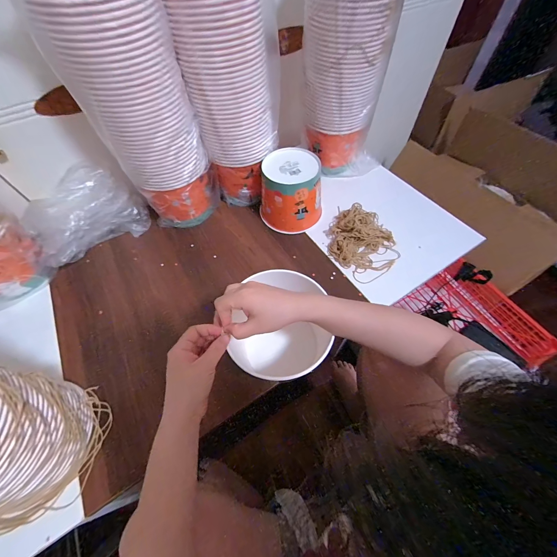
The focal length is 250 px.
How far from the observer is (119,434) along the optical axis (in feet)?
1.41

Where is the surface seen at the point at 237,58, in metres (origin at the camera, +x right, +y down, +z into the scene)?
(-0.069, -0.369, 0.411)

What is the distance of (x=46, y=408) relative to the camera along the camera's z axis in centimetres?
35.3

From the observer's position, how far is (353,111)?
0.57 meters

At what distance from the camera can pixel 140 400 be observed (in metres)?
0.46

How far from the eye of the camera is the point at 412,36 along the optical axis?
0.95m

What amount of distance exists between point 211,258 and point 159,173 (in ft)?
0.67

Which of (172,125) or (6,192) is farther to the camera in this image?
(6,192)

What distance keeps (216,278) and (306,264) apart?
0.20 meters

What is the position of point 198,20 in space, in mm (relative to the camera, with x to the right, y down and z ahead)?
(-117, -378, 358)

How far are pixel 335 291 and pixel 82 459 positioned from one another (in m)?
0.51

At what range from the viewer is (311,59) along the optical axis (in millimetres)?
513

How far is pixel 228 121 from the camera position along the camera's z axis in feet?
1.58

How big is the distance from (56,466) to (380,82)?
35.52 inches

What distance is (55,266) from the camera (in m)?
0.57

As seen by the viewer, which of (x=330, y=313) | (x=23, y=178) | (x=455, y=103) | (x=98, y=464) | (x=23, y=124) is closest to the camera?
(x=330, y=313)

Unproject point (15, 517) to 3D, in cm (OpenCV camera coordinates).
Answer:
(-36.7, 33.2, 37.0)

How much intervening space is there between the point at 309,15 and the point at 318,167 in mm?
270

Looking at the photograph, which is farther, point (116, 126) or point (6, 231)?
point (6, 231)

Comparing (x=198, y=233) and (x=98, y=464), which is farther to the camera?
(x=198, y=233)

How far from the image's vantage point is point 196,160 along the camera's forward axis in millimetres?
517

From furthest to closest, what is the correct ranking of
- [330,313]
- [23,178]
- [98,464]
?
[23,178] → [98,464] → [330,313]

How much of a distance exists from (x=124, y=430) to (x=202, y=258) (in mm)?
351
